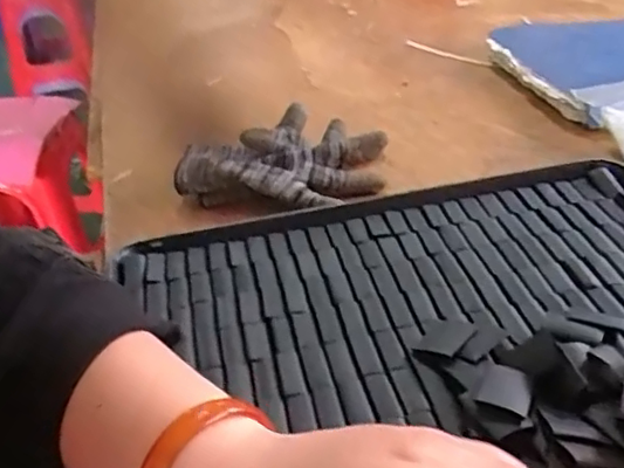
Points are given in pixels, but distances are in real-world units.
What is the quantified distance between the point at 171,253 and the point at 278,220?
0.274 feet

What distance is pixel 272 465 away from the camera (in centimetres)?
22.3

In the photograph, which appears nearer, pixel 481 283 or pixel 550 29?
pixel 481 283

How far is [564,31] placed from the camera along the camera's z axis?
804 millimetres

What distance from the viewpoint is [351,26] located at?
0.999 metres

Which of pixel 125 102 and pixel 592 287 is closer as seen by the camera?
pixel 592 287

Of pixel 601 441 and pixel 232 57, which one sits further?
pixel 232 57

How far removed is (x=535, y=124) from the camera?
0.669m

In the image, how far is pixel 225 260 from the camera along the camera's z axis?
19.17 inches

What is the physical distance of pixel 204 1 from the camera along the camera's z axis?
1.247m

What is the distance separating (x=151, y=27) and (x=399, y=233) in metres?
0.961

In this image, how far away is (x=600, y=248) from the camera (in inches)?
18.22

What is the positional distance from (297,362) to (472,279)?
0.129 meters

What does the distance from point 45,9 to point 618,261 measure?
8.843 feet

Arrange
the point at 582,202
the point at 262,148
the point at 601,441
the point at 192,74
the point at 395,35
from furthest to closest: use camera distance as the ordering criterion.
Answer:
1. the point at 192,74
2. the point at 395,35
3. the point at 262,148
4. the point at 582,202
5. the point at 601,441

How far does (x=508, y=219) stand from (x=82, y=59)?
2454mm

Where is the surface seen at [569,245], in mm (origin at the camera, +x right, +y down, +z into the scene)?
(175, 8, 469)

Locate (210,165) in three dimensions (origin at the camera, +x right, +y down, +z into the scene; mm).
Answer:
(-84, -57, 562)

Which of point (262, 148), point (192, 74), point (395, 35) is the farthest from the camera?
point (192, 74)

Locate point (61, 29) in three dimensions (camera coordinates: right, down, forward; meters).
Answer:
(-0.981, -0.800, 2.640)

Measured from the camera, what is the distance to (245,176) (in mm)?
562

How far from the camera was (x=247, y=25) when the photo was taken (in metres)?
1.065

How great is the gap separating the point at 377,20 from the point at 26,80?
6.894 ft
